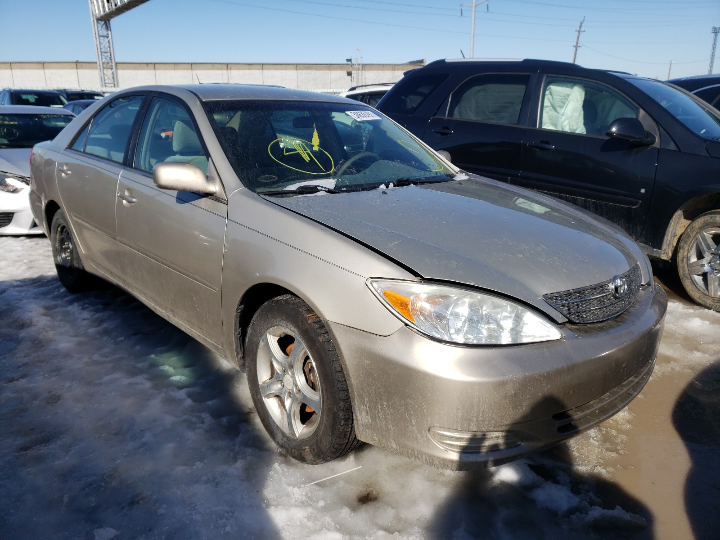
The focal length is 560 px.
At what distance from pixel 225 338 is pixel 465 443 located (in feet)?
4.21

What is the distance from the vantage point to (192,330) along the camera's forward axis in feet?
9.62

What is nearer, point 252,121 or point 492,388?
point 492,388

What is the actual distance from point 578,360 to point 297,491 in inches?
47.4

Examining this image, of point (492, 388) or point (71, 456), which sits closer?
point (492, 388)

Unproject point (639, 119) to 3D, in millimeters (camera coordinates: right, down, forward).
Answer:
(2220, -1193, 4414)

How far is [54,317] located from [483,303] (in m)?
3.34

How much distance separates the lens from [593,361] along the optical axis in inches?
79.0

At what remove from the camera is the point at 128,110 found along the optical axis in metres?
3.66

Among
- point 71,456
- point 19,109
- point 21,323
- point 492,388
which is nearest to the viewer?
point 492,388

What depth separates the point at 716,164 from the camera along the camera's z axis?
4035 mm

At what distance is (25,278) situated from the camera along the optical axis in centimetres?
490

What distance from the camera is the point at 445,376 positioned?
1.82 meters

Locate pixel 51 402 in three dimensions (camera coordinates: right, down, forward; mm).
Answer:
(-1609, 691, 2896)

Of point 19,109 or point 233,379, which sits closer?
point 233,379

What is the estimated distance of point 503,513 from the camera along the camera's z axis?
6.98 ft

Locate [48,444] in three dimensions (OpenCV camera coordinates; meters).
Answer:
(-1.43, 0.80, 2.55)

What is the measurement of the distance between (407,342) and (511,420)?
449 mm

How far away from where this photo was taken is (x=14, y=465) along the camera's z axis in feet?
7.88

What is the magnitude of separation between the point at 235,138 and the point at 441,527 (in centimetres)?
202

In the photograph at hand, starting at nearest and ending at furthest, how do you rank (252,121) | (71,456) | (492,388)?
(492,388) → (71,456) → (252,121)

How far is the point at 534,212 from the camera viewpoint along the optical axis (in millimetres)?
2777

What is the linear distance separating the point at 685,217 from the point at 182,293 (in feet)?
12.3
